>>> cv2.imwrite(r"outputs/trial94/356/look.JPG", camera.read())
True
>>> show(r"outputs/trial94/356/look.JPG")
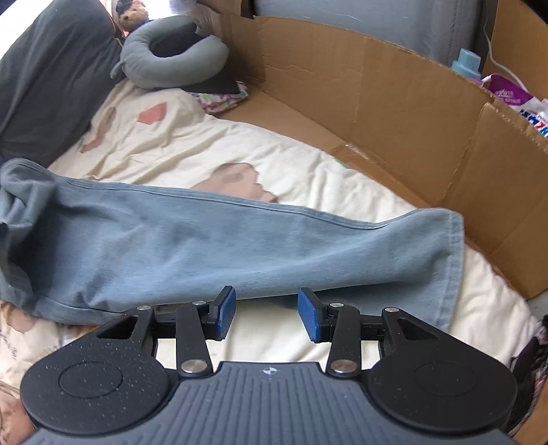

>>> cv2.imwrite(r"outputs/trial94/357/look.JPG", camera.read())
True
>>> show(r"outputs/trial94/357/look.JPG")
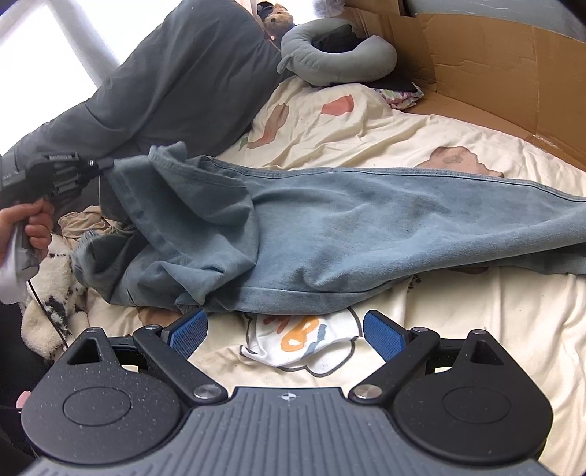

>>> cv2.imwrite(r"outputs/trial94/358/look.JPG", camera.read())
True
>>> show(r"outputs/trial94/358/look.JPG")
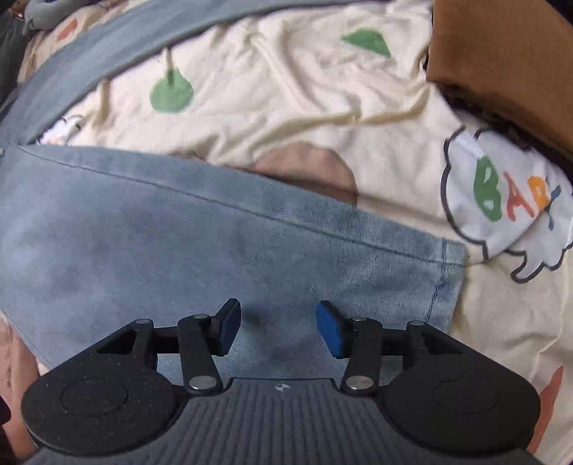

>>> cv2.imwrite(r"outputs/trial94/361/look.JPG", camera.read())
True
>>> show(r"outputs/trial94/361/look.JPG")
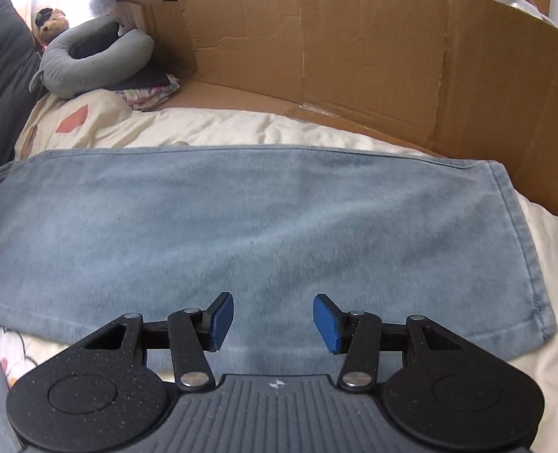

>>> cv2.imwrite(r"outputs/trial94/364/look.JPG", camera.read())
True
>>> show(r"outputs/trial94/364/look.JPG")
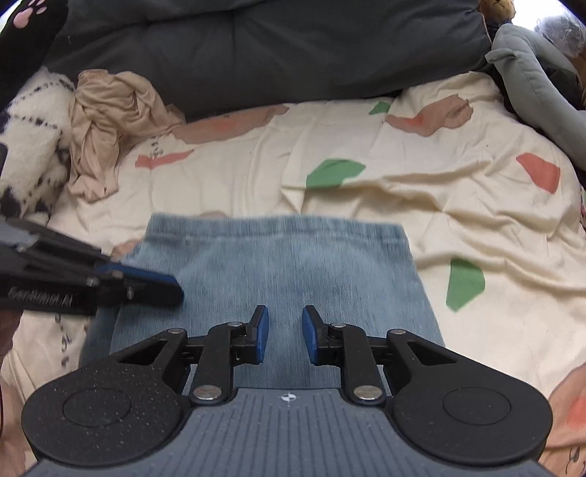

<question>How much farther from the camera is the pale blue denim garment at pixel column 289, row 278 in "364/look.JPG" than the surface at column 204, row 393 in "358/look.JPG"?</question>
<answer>0.124 metres</answer>
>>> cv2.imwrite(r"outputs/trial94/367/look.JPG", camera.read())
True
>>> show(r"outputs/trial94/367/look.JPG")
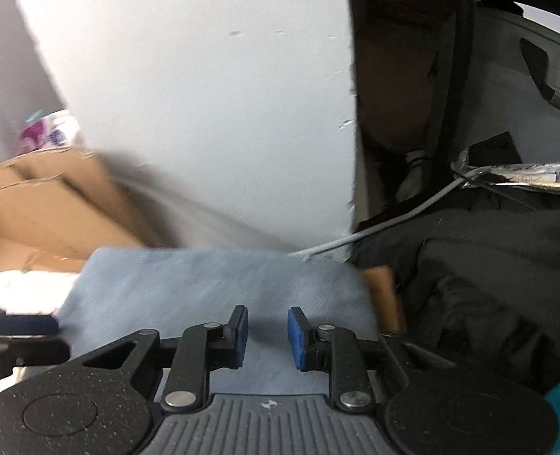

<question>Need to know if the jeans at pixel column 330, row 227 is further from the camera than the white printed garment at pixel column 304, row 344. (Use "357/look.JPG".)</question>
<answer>yes</answer>
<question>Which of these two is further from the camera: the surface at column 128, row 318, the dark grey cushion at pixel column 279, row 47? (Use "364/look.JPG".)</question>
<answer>the dark grey cushion at pixel column 279, row 47</answer>
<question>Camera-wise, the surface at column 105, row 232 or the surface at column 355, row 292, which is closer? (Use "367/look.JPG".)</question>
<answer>the surface at column 355, row 292</answer>
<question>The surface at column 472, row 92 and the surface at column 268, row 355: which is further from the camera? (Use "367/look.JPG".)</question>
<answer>the surface at column 472, row 92</answer>
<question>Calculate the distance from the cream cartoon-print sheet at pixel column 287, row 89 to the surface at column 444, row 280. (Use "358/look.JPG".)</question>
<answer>about 0.194 metres</answer>
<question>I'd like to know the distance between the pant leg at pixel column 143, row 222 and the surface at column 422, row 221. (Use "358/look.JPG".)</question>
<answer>about 0.196 metres</answer>
